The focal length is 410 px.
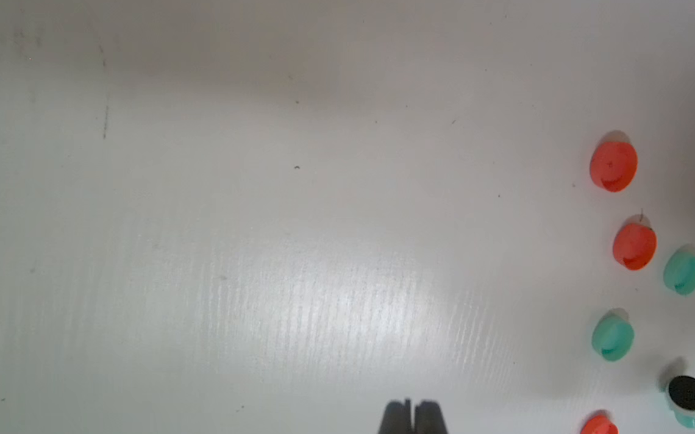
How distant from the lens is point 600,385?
0.834ft

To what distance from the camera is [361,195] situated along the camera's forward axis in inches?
7.48

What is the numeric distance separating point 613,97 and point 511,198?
77 millimetres

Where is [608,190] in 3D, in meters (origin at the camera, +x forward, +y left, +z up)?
(0.213, -0.150, 0.014)

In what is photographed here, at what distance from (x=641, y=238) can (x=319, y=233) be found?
0.633 feet

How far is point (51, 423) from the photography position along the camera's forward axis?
0.643 feet

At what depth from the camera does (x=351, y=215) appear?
0.630 feet

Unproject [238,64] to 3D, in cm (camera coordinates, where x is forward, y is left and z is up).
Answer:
(16.7, 4.2, 5.6)

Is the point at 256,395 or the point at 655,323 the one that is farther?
the point at 655,323

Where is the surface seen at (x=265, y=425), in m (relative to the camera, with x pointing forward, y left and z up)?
(0.215, 0.038, -0.095)

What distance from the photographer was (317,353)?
0.209m

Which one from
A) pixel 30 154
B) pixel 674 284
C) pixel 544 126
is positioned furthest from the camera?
pixel 674 284

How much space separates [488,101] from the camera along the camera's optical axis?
0.614 ft

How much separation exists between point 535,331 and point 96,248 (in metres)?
0.221

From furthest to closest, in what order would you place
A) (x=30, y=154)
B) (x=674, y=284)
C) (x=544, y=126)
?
1. (x=674, y=284)
2. (x=544, y=126)
3. (x=30, y=154)

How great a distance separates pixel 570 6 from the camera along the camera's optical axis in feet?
0.591

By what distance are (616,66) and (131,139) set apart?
0.228 meters

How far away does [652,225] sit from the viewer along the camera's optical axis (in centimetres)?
22.6

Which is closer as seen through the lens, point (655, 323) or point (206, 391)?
point (206, 391)

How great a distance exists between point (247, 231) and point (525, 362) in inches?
6.90

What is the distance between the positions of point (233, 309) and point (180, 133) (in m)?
0.075

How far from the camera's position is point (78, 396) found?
0.639ft
